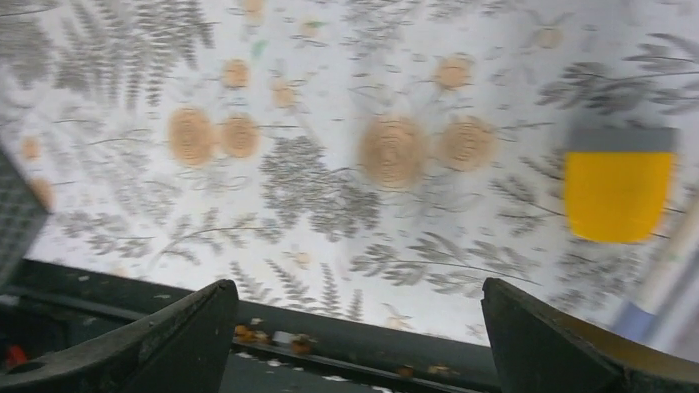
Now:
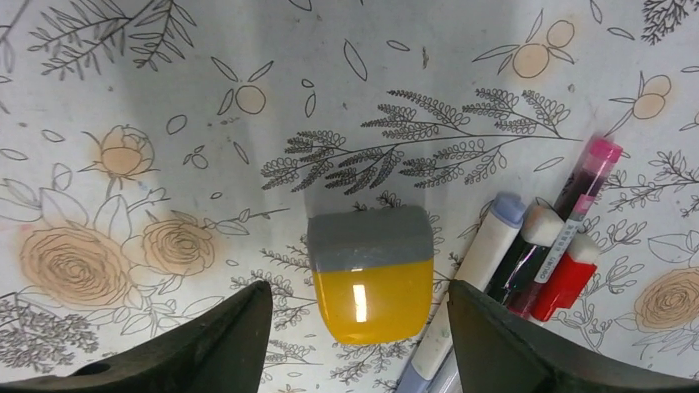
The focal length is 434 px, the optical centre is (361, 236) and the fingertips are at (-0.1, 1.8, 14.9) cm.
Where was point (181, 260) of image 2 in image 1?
[461, 157]
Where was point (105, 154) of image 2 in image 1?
[443, 71]
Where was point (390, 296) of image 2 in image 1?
[629, 184]
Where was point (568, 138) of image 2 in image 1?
out of view
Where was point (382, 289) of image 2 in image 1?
[623, 175]
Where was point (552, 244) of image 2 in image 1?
out of view
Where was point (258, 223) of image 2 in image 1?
[526, 133]
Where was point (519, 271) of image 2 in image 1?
out of view
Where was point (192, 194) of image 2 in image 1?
[488, 104]
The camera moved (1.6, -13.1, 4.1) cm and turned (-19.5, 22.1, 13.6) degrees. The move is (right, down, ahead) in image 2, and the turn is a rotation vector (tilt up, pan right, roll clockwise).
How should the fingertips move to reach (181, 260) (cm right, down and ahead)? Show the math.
In image 1: (461, 157)
Lens distortion: small
Without the rotation = (461, 157) rotated by (19.5, -22.1, -13.6) degrees = (249, -16)
Shift in y = -16 - 260 = -276 px
Pixels from centre = -16 - 236 = -252 px
Depth = (focal length · move down - pixels from centre · move ahead) / shift = (434 · (-13.1) - (-252) · 4.1) / (-276) = (-5685.4 - (-1033.2)) / (-276) = -4652.2 / (-276) = 16.9 cm
Right of the camera = (x - centre x) · depth / focal length = (181 - 361) · 16.9 / 434 = -7.0 cm
Down from the camera = (y - centre y) · depth / focal length = (260 - 236) · 16.9 / 434 = 0.9 cm
Offset = (right, down, depth) - fingertips = (-7.0, 0.9, 16.9) - (-0.1, 1.8, 14.9) = (-6.9, -0.9, 2.0) cm
Between the fingers? no
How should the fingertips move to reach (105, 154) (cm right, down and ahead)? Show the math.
In image 1: (443, 71)
Lens distortion: small
Without the rotation = (443, 71) rotated by (19.5, -22.1, -13.6) degrees = (199, -136)
Shift in y = -136 - 154 = -290 px
Pixels from centre = -136 - 236 = -372 px
Depth = (focal length · move down - pixels from centre · move ahead) / shift = (434 · (-13.1) - (-372) · 4.1) / (-290) = (-5685.4 - (-1525.2)) / (-290) = -4160.2 / (-290) = 14.3 cm
Right of the camera = (x - centre x) · depth / focal length = (105 - 361) · 14.3 / 434 = -8.4 cm
Down from the camera = (y - centre y) · depth / focal length = (154 - 236) · 14.3 / 434 = -2.7 cm
Offset = (right, down, depth) - fingertips = (-8.4, -2.7, 14.3) - (-0.1, 1.8, 14.9) = (-8.3, -4.5, -0.6) cm
Between the fingers? no
